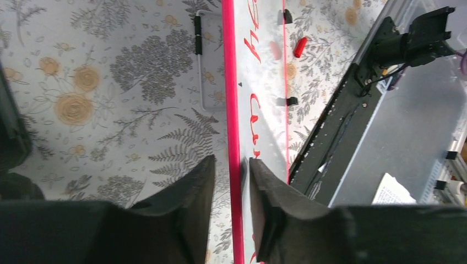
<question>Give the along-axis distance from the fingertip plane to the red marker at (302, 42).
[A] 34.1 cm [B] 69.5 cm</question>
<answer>[A] 34.1 cm</answer>
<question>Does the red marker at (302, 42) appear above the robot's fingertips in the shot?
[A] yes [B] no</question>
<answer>[A] yes</answer>
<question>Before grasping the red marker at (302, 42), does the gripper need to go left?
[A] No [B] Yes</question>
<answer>[A] No</answer>
